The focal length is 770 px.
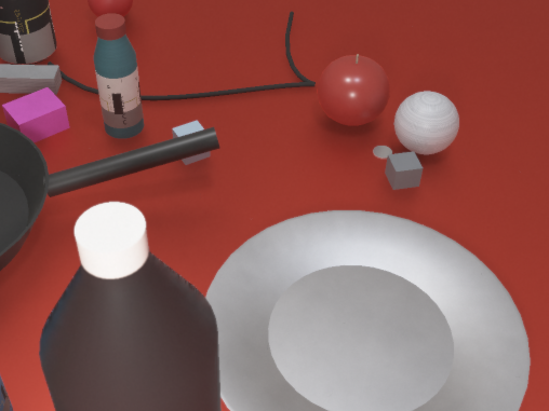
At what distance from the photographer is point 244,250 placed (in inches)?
27.94

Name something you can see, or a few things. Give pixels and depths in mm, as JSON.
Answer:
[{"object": "bottle", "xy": [134, 368], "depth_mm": 345}, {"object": "block", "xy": [403, 170], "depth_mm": 781}]

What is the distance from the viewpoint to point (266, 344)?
0.654 m

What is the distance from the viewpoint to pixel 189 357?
36.0cm

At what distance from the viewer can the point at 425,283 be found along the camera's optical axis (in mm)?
704

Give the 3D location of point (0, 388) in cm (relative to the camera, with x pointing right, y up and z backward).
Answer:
(-20.1, -13.4, -56.2)

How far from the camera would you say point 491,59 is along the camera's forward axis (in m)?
0.967

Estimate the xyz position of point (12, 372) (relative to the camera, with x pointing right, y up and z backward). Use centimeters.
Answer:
(-21.6, -13.8, -63.2)

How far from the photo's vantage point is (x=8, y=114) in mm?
829

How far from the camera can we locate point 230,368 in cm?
62.5

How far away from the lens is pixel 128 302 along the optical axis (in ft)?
1.101
